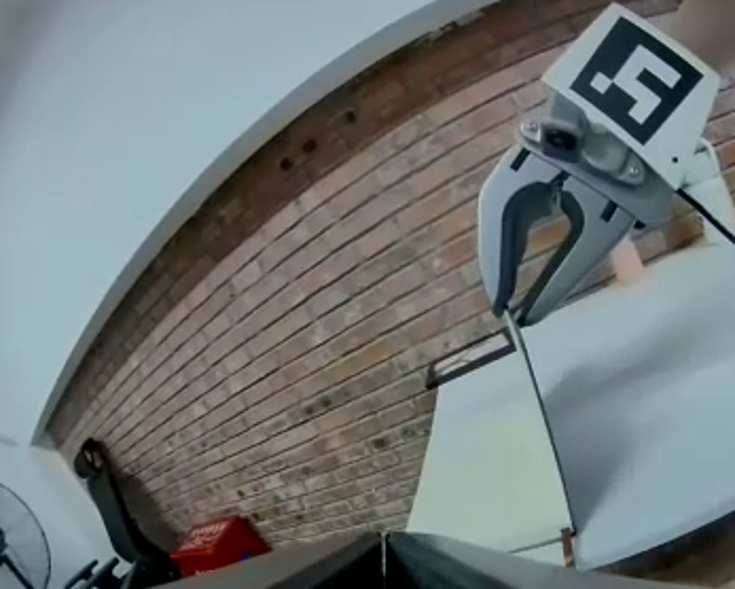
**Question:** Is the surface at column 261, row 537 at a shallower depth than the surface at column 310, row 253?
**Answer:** No.

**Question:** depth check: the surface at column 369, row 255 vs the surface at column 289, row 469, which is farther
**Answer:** surface at column 289, row 469

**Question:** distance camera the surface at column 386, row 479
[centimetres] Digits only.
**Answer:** 85.3

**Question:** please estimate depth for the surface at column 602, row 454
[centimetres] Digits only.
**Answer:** 21.7

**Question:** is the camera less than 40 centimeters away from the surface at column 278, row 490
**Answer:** No.

